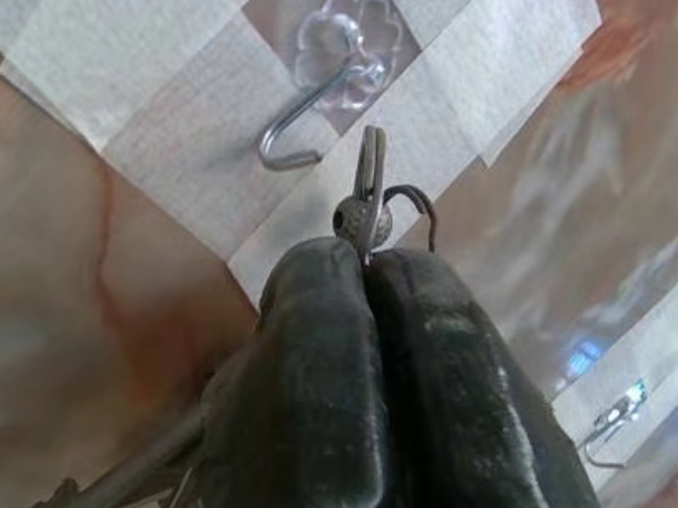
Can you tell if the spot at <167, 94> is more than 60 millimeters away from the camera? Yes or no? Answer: yes
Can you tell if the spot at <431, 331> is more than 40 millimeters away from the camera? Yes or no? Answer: yes
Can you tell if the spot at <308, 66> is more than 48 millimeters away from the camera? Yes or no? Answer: yes
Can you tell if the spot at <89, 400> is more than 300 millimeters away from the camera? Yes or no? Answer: no
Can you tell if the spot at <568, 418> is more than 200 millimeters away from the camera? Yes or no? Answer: yes
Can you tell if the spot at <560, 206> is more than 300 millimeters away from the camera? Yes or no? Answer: no
